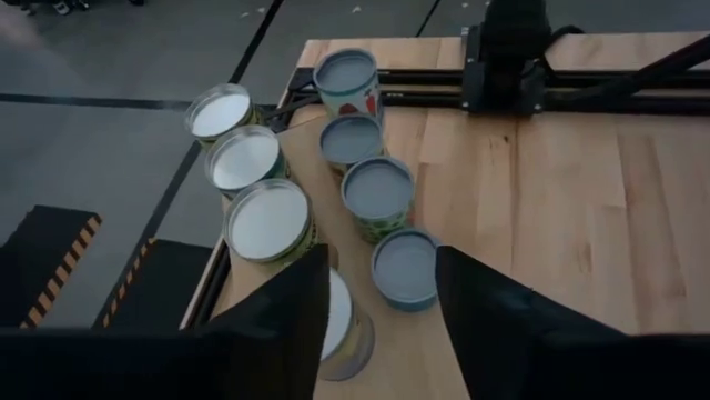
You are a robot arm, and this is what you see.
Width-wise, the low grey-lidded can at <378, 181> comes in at 2.4in.
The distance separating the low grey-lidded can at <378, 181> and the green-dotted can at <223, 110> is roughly 6.4in.
